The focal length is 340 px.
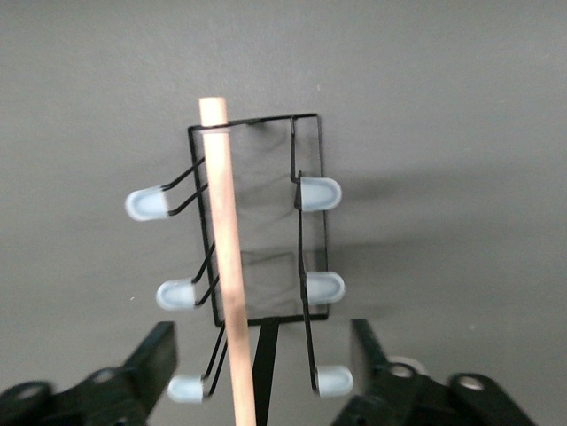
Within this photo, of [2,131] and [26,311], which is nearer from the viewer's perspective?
[2,131]

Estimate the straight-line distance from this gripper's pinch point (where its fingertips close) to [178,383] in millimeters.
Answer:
127

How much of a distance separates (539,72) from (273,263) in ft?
1.049

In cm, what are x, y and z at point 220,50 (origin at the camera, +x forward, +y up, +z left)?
(32.4, 15.8, 6.3)

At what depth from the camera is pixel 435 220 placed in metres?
0.360

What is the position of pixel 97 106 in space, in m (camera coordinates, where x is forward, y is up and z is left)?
(0.340, 0.110, 0.188)

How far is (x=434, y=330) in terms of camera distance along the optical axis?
393 mm

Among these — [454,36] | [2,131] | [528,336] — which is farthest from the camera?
[528,336]

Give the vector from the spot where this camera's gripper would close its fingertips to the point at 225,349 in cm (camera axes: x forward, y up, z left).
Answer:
(23.7, -9.3, 6.1)

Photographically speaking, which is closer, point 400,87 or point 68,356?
point 400,87

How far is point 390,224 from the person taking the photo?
363 mm

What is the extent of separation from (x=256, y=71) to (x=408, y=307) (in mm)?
300

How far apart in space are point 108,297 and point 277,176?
9.51 inches

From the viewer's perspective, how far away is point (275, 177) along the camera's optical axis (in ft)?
1.160

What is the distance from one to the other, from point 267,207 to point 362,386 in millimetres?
249

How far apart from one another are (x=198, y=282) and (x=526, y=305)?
0.369m

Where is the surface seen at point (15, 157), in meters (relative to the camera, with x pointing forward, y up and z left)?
(0.355, 0.062, 0.283)

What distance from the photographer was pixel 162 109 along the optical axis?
0.339 metres

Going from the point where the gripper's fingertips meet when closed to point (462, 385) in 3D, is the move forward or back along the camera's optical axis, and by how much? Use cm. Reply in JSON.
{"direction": "back", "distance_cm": 6.6}

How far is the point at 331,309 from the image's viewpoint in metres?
0.390

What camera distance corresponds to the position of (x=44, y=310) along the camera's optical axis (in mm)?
400

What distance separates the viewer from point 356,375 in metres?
0.142

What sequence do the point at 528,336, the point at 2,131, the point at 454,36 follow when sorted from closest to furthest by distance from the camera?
the point at 454,36
the point at 2,131
the point at 528,336

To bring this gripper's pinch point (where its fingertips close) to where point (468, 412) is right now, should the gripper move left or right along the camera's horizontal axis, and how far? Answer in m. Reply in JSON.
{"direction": "right", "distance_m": 0.058}

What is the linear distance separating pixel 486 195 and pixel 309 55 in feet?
0.750

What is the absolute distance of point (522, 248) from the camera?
366mm
